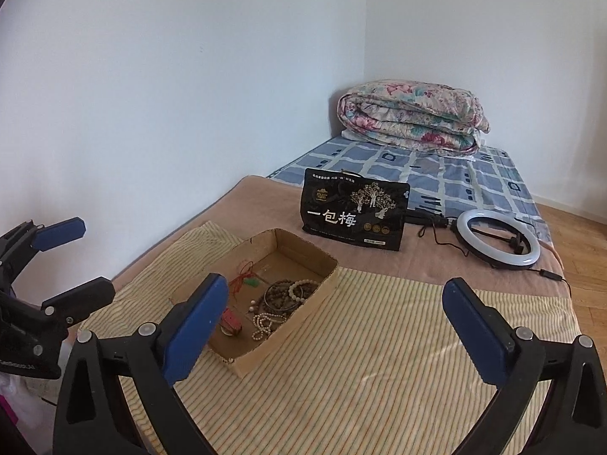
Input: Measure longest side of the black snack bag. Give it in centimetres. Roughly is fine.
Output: roughly 23cm
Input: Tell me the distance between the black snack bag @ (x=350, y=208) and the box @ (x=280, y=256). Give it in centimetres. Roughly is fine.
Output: roughly 18cm
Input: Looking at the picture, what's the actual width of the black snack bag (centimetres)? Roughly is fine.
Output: roughly 15cm
